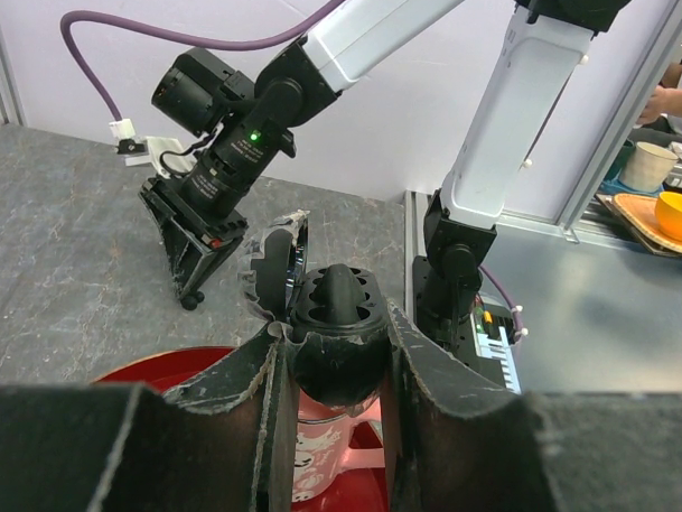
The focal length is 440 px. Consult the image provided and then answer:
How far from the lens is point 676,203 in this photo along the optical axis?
2.546ft

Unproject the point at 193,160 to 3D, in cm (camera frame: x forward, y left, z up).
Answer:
(46.6, 15.7, 10.1)

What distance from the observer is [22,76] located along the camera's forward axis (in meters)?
0.75

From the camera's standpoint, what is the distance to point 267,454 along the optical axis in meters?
0.07

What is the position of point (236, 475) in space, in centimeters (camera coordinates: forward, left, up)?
(5.7, 1.4, -2.9)

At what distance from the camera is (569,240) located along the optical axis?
2.497 feet

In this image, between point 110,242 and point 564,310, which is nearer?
point 110,242

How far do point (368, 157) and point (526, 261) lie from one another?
12.47 inches

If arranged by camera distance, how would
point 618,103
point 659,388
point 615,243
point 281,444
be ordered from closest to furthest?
point 281,444 < point 659,388 < point 618,103 < point 615,243

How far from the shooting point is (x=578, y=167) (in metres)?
0.74

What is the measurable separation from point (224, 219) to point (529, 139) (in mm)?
309

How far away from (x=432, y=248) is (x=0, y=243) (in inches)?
19.95

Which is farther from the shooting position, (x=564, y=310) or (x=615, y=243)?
(x=615, y=243)

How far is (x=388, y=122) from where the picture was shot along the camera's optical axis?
734 mm

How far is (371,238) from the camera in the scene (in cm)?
66.3

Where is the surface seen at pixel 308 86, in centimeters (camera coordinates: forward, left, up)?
(37.2, 2.8, 14.4)

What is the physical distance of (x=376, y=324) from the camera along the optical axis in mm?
104

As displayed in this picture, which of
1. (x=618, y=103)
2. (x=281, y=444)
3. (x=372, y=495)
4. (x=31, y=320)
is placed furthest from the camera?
(x=618, y=103)

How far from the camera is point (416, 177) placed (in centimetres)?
78.9

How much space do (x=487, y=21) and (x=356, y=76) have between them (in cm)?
38.4

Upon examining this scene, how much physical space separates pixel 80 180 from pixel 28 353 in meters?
0.33

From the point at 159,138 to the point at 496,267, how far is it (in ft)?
1.61

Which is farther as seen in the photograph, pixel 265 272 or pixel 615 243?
pixel 615 243
